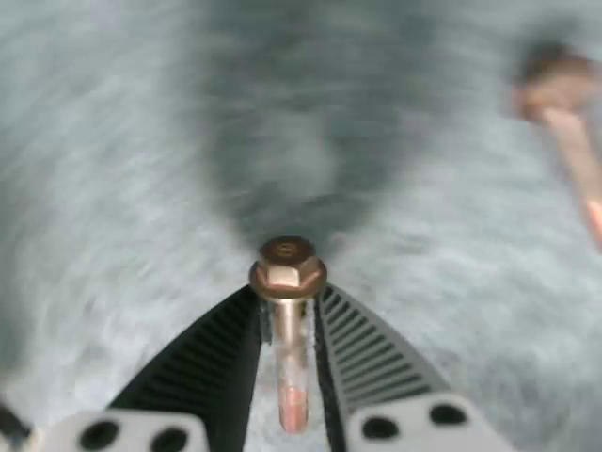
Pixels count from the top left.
the spot at pixel x=459, y=23 z-depth (m)	0.10
depth excess of the spot at pixel x=520, y=390 over the spot at pixel x=152, y=166 (m)	0.05
the spot at pixel x=460, y=247 distance from lens (m)	0.13
distance the spot at pixel x=484, y=78 to the bolt at pixel x=287, y=275 (m)	0.07
measured depth of the bolt at pixel x=287, y=275 (m)	0.10
